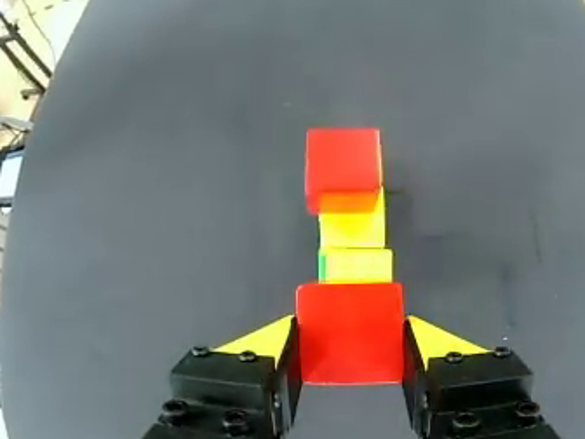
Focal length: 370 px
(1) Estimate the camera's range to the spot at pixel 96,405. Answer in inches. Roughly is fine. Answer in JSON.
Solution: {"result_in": 10}
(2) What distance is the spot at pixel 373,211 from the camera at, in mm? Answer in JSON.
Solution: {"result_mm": 167}
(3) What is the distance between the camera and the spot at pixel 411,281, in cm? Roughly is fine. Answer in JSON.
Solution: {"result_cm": 24}
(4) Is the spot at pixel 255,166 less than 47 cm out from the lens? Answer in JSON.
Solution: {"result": true}
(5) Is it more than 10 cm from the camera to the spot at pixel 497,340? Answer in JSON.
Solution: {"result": true}
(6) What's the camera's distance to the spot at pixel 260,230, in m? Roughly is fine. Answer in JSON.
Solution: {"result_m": 0.27}
